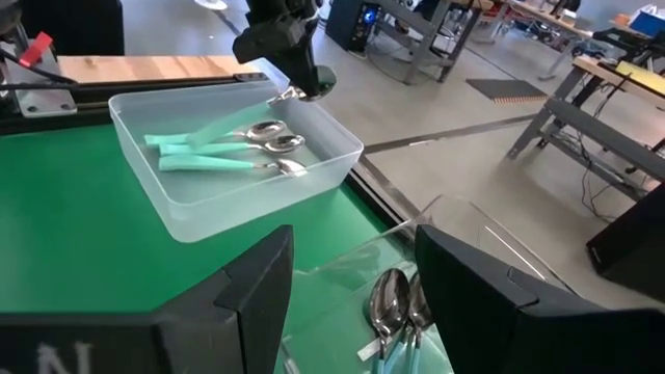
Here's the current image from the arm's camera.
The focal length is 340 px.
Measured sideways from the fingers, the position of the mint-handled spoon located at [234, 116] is 6 in left.
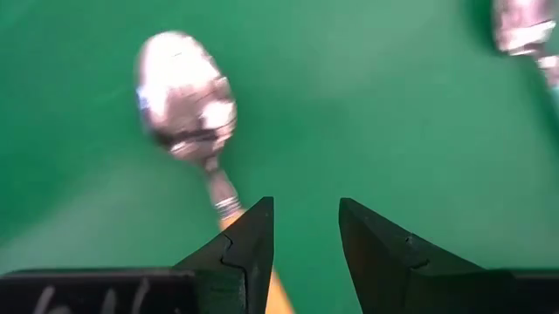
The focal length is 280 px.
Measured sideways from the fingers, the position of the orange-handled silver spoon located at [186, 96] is 2 in left.
